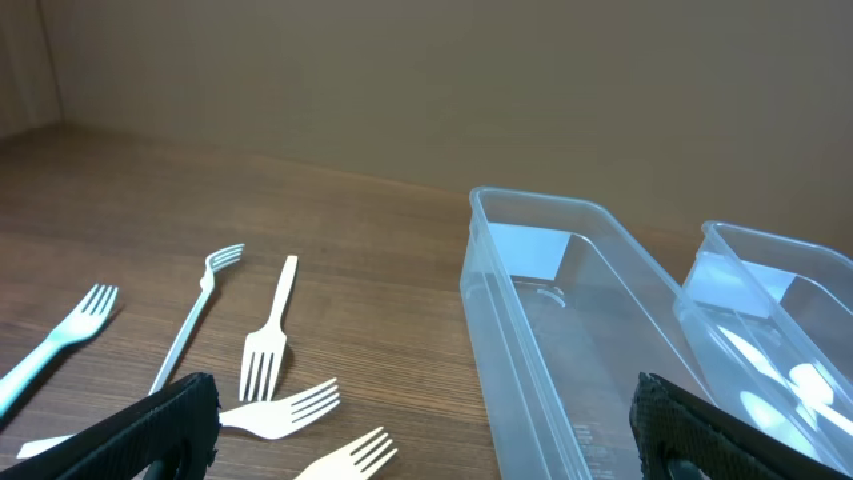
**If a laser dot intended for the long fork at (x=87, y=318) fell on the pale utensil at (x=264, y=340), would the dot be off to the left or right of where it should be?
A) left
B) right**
B)

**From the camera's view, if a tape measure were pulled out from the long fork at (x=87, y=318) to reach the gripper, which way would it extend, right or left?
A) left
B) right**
B)

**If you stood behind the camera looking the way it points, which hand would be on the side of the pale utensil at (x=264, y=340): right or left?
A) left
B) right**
A)

